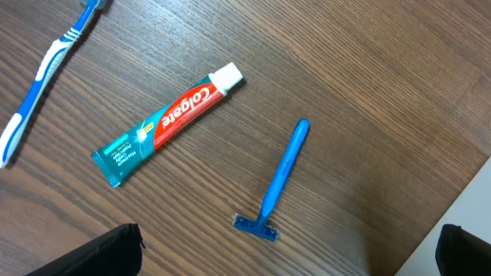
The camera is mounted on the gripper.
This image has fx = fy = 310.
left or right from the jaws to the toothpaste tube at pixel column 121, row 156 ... Left.
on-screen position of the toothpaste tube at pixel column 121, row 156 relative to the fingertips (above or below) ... Above.
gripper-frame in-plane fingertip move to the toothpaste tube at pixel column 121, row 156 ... Left 5.5in, down 2.3in.
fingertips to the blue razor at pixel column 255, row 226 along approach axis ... 5.3in.
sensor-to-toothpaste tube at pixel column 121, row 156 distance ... 10.0in.
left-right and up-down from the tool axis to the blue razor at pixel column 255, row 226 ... Left 1.2in, down 4.8in.
